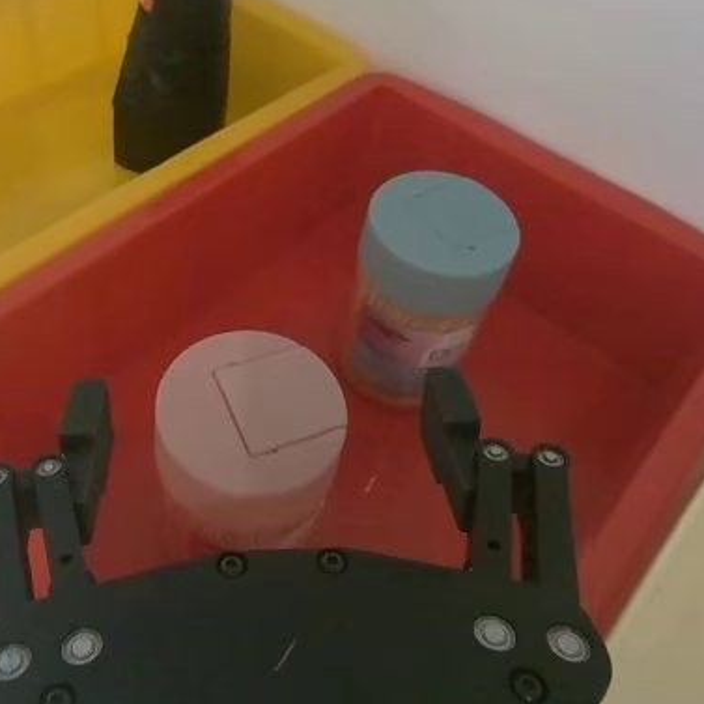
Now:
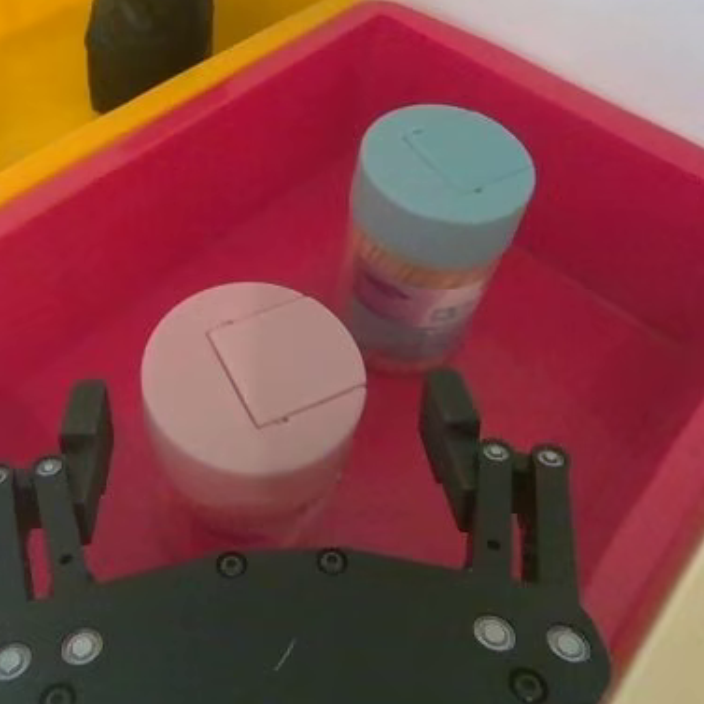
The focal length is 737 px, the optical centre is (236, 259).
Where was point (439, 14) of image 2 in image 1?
[433, 85]
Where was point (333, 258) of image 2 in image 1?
[338, 303]
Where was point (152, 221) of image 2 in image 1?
[179, 269]
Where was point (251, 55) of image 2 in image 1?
[267, 121]
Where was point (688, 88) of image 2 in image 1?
[651, 159]
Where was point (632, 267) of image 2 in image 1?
[605, 315]
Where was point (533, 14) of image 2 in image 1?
[516, 89]
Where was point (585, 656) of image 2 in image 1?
on the gripper
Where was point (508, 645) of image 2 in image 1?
on the gripper
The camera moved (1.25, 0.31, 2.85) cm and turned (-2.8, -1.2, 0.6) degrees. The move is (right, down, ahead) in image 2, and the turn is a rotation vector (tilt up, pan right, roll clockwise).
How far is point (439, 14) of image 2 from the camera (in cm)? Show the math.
In image 1: (433, 85)
Lens distortion: small
With the camera's turn undone = (433, 85) rotated by (2.8, 1.2, -0.6) degrees = (450, 43)
Shift in y = 43 - 14 = 29 px
Pixels from centre = 43 - 259 = -216 px
Depth = (focal length · move down - pixels from centre · move ahead) / shift = (737 · 0.31 - (-216) · 2.85) / 29 = (228.47 - (-615.6)) / 29 = 844.07 / 29 = 29.1 cm
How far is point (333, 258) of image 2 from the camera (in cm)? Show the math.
In image 1: (338, 303)
Lens distortion: small
With the camera's turn undone = (338, 303) rotated by (2.8, 1.2, -0.6) degrees = (354, 266)
Shift in x = 354 - 333 = 21 px
Pixels from centre = 354 - 236 = 118 px
Depth = (focal length · move right - pixels from centre · move ahead) / shift = (737 · 1.25 - 118 · 2.85) / 21 = (921.25 - 336.3) / 21 = 584.95 / 21 = 27.9 cm
